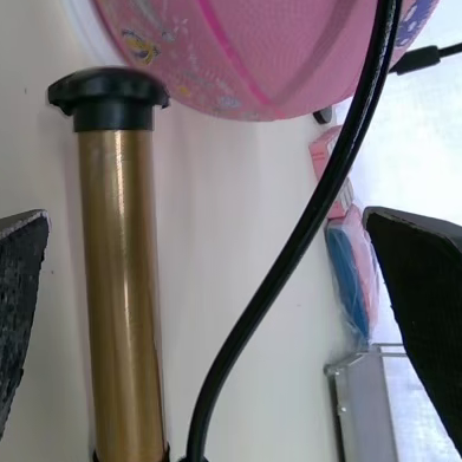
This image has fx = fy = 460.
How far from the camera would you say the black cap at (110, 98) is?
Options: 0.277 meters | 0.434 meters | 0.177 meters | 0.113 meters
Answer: 0.177 meters
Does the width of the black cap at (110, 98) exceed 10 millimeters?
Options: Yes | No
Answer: Yes
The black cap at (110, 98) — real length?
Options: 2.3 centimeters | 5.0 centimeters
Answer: 5.0 centimeters
